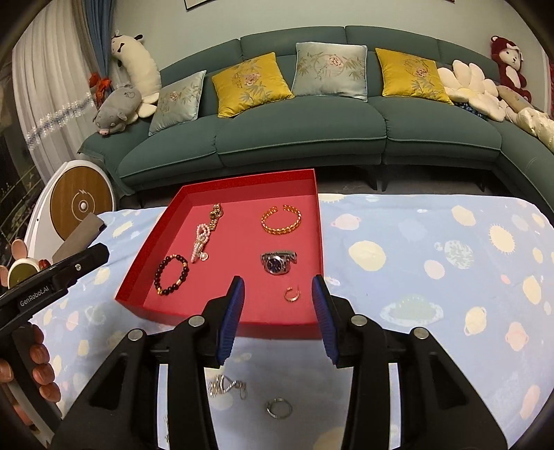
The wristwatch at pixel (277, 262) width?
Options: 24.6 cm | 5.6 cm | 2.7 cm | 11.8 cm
2.7 cm
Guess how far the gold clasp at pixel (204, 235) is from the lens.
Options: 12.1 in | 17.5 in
12.1 in
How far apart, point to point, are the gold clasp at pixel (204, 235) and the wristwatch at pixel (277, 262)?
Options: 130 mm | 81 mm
130 mm
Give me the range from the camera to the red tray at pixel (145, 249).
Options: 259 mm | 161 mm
259 mm
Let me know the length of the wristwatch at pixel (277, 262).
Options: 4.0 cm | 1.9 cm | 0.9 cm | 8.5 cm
4.0 cm
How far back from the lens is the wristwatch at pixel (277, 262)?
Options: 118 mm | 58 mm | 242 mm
242 mm
